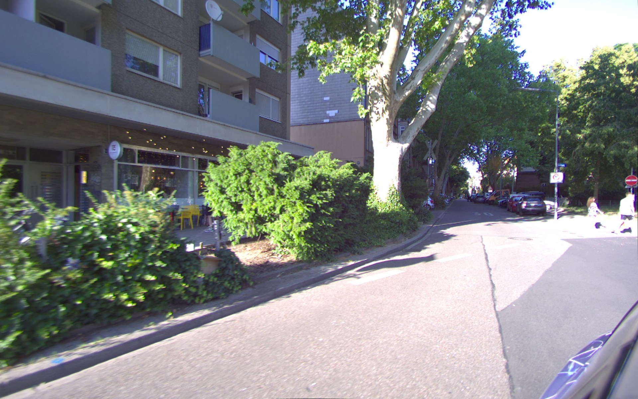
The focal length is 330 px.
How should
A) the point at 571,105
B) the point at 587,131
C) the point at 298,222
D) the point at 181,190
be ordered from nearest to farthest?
the point at 298,222, the point at 181,190, the point at 587,131, the point at 571,105

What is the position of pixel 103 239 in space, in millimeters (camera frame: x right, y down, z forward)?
(-2311, 465, 3607)

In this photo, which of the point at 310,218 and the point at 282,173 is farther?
the point at 282,173

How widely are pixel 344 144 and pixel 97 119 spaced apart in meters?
24.4

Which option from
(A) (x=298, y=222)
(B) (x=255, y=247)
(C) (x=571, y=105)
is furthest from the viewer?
(C) (x=571, y=105)

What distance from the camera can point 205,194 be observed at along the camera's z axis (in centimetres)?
747

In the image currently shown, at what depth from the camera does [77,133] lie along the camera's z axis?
32.9 ft

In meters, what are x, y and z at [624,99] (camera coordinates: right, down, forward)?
(21.15, -6.29, 22.49)

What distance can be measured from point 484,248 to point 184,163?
1142 centimetres

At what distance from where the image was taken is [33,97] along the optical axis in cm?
792

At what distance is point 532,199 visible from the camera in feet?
81.5

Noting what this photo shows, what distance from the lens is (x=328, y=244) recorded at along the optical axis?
22.2ft

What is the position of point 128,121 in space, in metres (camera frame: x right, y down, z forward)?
(-5.83, -2.23, 10.32)

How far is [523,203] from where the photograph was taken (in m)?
25.0

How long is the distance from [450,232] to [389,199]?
2.95m

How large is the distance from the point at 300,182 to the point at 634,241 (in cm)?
1151

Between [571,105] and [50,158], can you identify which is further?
[571,105]

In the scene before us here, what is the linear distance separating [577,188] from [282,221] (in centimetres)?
3272

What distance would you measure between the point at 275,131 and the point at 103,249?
15.6 m

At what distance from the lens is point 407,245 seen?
9946mm

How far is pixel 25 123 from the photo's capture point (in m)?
8.94

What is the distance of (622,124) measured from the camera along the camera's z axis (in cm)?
2026

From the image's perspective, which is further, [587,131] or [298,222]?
[587,131]
